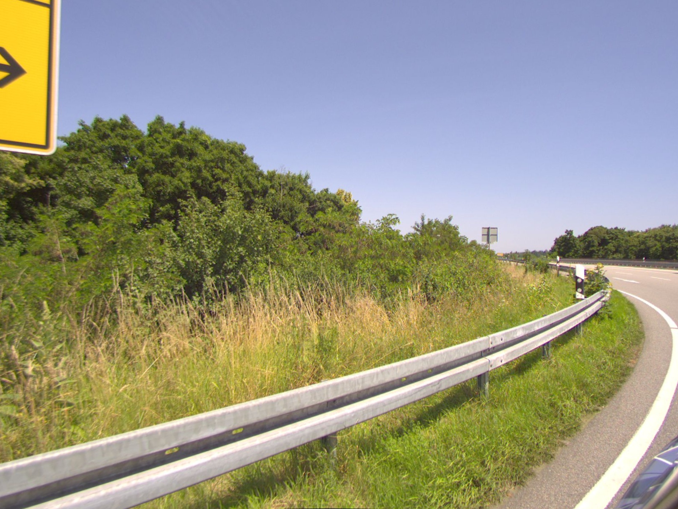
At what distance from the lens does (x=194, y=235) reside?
745cm

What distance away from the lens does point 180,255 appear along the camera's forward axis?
7.65 m

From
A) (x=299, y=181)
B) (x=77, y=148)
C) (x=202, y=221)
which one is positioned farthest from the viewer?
(x=299, y=181)

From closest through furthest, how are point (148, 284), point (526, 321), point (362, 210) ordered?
point (148, 284) < point (526, 321) < point (362, 210)

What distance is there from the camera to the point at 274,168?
135 feet

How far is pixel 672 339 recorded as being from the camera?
7.48 metres

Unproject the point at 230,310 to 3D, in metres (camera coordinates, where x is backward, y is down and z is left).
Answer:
(-7.74, 1.00, 2.01)

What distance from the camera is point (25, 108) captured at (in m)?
2.95

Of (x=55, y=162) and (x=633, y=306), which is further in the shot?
(x=55, y=162)

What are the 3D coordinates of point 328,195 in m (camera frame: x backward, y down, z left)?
(-42.30, -5.74, 1.09)

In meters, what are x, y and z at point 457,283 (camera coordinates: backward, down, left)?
(-11.02, 0.72, -3.07)

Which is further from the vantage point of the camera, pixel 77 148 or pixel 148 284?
pixel 77 148

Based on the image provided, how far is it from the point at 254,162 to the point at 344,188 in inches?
599

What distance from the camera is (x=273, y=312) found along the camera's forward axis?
22.2 feet

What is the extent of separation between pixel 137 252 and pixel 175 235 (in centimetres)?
110

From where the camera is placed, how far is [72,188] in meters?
19.4

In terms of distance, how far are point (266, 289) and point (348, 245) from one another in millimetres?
2417

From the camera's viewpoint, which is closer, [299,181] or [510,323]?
[510,323]

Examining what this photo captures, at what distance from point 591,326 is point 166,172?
32562 millimetres

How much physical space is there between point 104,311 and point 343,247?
16.5 feet

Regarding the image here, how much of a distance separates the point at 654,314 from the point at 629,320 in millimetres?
2400

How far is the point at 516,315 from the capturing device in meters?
8.97

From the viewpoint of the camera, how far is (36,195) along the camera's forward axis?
44770mm
